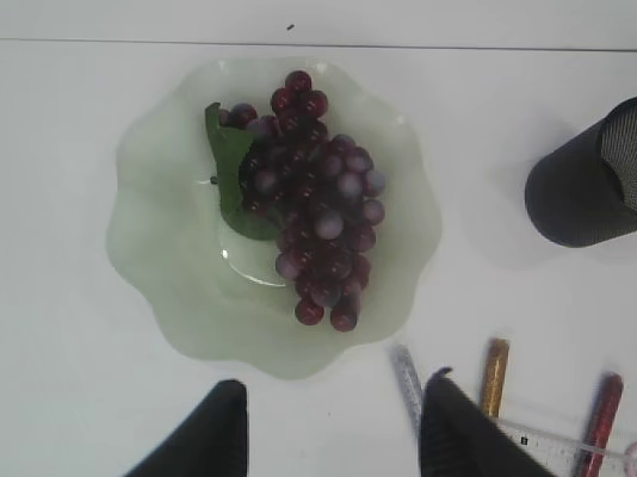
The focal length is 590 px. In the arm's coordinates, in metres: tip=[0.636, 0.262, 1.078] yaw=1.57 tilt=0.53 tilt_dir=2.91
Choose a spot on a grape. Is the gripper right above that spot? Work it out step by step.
Grape: at (328, 225)
Going straight down, the gripper lands at: (275, 376)
Gap right in the image: about 0.029 m
Gap up in the image: about 0.091 m
Image right, in the arm's axes = (cos(yaw), sin(yaw)) = (cos(1.57), sin(1.57)) = (0.001, 1.000)
Image up, in the arm's axes = (-sin(yaw), cos(yaw)) = (-1.000, 0.001)
Move = gap right * image right + gap up * image up = 0.029 * (0.001, 1.000) + 0.091 * (-1.000, 0.001) = (-0.091, 0.029) m
New position = tip + move = (0.636, 0.262) + (-0.091, 0.029) = (0.545, 0.291) m
Length of the move = sqrt((-0.091)^2 + 0.029^2) = 0.096 m
Lined up (within 0.02 m)? 0.096 >= 0.02, so no
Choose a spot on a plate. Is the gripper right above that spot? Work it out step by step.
Plate: at (222, 307)
Going straight down, the gripper lands at: (275, 376)
Gap right in the image: about -0.036 m
Gap up in the image: about 0.046 m
Image right, in the arm's axes = (cos(yaw), sin(yaw)) = (cos(1.57), sin(1.57)) = (0.001, 1.000)
Image up, in the arm's axes = (-sin(yaw), cos(yaw)) = (-1.000, 0.001)
Move = gap right * image right + gap up * image up = -0.036 * (0.001, 1.000) + 0.046 * (-1.000, 0.001) = (-0.046, -0.036) m
New position = tip + move = (0.636, 0.262) + (-0.046, -0.036) = (0.590, 0.226) m
Length of the move = sqrt((-0.046)^2 + (-0.036)^2) = 0.058 m
Lined up (within 0.02 m)? 0.058 >= 0.02, so no
